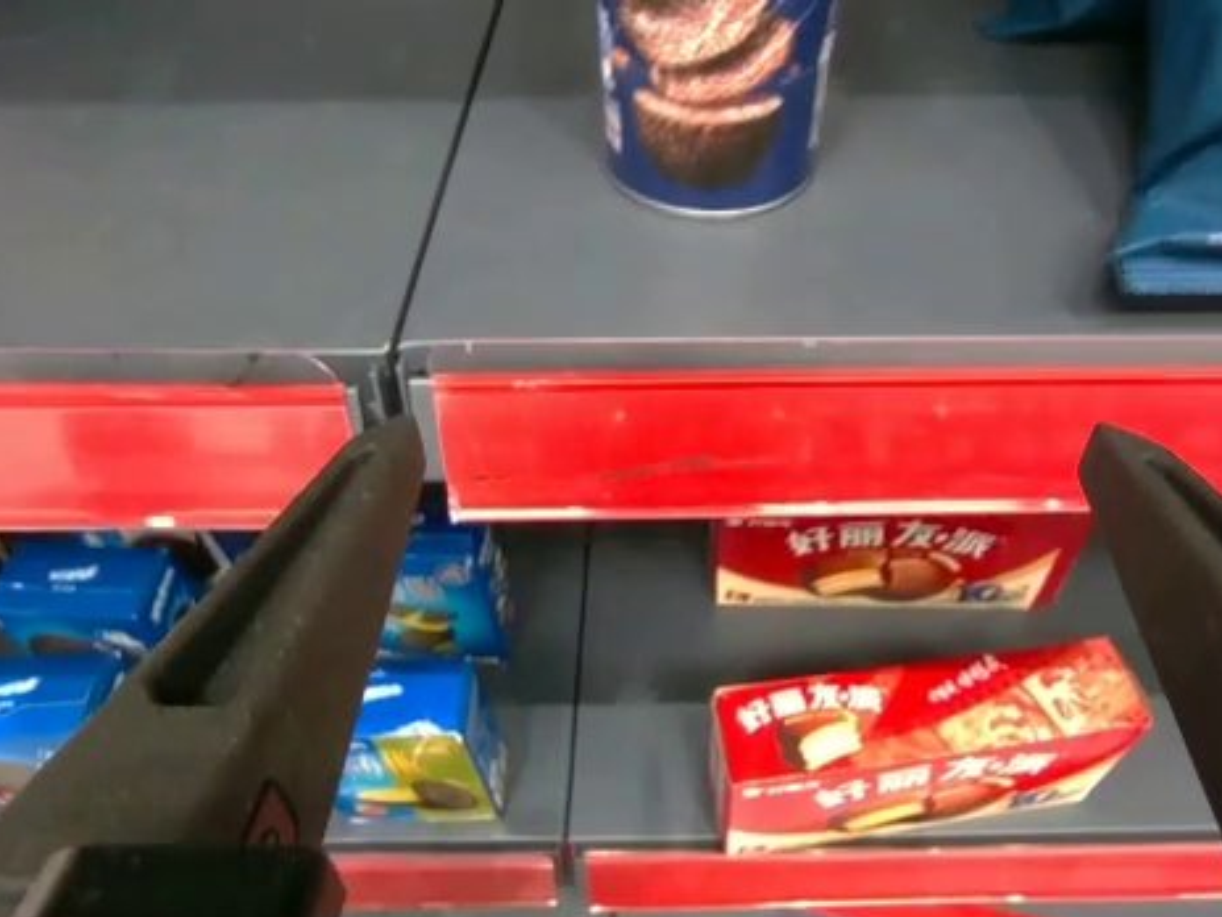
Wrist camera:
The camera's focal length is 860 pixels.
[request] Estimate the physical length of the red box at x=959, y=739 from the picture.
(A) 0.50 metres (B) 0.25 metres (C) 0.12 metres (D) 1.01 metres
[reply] (B)
